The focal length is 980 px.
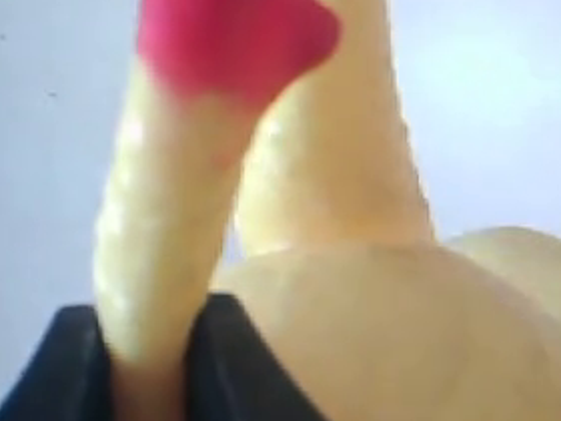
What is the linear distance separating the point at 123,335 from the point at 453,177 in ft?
0.814

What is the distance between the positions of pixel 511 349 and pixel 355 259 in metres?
0.024

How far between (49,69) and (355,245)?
1.576 ft

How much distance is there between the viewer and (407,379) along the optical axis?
5.25 inches

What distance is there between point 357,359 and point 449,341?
0.014 metres

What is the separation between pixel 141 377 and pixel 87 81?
0.466 m

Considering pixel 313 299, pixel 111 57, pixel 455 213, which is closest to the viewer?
pixel 313 299

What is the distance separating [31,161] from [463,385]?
20.59 inches

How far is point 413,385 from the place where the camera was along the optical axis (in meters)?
0.133

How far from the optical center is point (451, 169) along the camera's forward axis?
337mm

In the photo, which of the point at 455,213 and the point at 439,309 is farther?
the point at 455,213

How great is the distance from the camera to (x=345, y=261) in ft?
0.460

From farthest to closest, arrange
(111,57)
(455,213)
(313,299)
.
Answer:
1. (111,57)
2. (455,213)
3. (313,299)

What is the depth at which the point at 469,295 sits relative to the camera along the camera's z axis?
0.476 feet

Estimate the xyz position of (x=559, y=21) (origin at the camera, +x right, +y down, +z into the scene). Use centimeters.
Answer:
(8.0, -5.5, 29.6)

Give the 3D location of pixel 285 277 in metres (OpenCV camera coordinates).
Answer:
(0.001, 0.009, 0.137)

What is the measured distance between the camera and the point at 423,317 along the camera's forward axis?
138mm

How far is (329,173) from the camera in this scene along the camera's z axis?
0.141m

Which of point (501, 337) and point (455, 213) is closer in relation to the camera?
point (501, 337)

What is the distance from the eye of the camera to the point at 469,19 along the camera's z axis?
322 mm

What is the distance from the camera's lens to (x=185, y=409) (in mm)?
109

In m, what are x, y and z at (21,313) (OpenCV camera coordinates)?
(-0.175, 0.071, 0.664)
